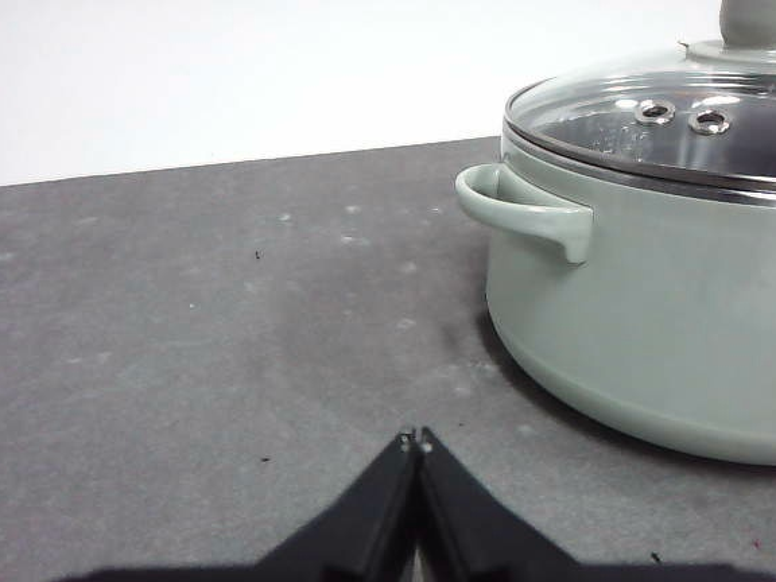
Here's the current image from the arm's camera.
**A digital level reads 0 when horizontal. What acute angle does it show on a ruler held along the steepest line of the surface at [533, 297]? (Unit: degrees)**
about 87°

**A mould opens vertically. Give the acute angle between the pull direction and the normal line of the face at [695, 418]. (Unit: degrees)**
about 90°

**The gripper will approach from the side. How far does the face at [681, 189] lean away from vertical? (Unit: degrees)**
about 21°

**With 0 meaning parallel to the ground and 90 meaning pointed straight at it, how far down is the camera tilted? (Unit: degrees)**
about 28°

